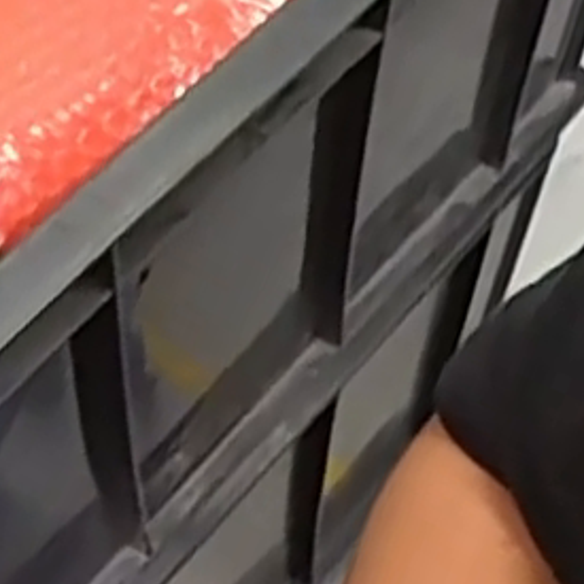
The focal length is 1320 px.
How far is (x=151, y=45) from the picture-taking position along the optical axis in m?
0.387

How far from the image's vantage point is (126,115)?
37.7 cm

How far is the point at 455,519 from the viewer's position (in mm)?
302

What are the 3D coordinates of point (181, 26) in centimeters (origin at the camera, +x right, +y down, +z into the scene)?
(-3.3, -7.9, 39.3)

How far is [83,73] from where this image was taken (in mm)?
383

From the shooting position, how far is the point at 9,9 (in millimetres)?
402

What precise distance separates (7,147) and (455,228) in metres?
0.268

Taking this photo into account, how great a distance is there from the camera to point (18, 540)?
86.9 centimetres

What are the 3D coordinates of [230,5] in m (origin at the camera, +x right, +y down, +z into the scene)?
(-0.019, -0.087, 0.399)

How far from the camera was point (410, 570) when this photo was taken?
29.6 centimetres

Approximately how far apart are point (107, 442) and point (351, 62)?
15.7 centimetres

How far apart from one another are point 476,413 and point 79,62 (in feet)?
0.528

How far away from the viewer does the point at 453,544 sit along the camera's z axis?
29.6 centimetres

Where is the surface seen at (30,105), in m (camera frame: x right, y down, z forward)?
(-0.076, -0.054, 0.379)

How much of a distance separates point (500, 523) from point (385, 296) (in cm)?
27.9

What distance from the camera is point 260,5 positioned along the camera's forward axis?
0.397 meters
